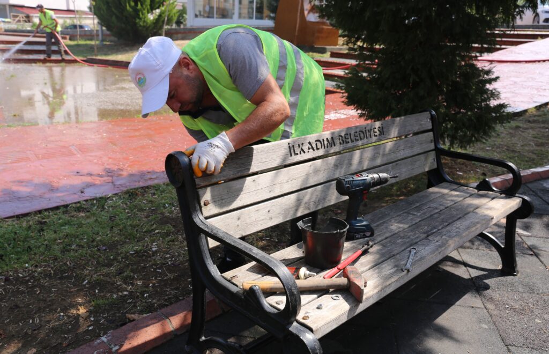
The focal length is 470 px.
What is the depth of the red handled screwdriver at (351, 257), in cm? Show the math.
Opposite edges: (324, 279), (373, 242)
Physical size across the view ≈ 30.4 cm
Apparent size = √((373 − 324)² + (279 − 242)²) = 61 px
Depth = focal length × physical size / apparent size = 470 × 30.4 / 61 = 234.2 cm
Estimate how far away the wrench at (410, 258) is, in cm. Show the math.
Opposite edges: (415, 247), (405, 271)
Physical size across the view ≈ 13.5 cm
Apparent size = √((415 − 405)² + (271 − 247)²) = 26 px
Depth = focal length × physical size / apparent size = 470 × 13.5 / 26 = 244.0 cm
